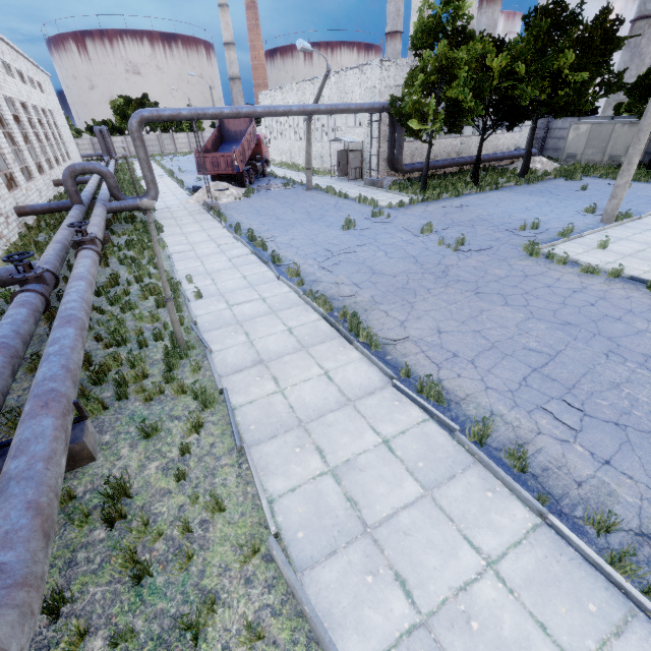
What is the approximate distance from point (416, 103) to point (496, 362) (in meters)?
17.5

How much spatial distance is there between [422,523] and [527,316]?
20.7 ft

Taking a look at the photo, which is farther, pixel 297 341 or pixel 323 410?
pixel 297 341

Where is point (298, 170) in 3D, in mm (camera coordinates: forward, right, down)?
(35312, -2924, -16829)

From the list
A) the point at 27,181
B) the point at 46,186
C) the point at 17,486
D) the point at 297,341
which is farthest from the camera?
the point at 46,186

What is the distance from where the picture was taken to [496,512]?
4.29 meters

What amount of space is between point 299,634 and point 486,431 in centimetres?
348

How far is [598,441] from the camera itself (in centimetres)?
512

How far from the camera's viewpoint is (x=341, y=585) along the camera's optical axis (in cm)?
369

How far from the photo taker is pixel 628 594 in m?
3.46

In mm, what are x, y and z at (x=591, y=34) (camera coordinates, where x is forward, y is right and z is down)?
(20000, 16344, -17906)

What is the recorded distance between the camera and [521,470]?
4715mm

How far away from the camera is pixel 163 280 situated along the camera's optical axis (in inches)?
272

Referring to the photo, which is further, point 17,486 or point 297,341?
point 297,341

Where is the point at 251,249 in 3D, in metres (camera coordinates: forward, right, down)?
(13.31, -3.02, -3.10)

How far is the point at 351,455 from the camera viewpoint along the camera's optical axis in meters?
5.11

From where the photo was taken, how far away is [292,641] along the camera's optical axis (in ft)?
10.8

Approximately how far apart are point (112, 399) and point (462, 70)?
22341 mm

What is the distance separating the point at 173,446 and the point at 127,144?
7810 cm

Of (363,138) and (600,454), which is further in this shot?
(363,138)

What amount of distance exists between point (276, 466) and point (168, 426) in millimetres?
2193

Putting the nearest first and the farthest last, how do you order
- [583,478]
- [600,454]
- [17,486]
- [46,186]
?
[17,486] → [583,478] → [600,454] → [46,186]

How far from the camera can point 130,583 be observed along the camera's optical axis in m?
3.79
